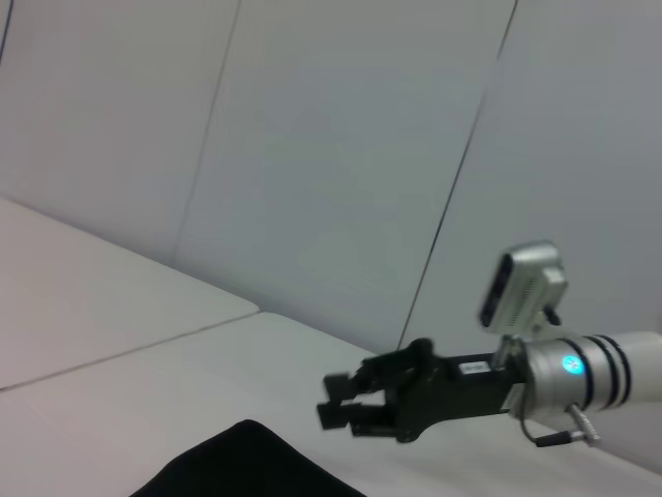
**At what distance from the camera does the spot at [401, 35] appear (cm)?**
80.8

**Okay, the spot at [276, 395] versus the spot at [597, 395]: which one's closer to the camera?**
spot at [597, 395]

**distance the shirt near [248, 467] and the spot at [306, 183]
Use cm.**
48.4

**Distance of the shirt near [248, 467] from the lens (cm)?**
44.7

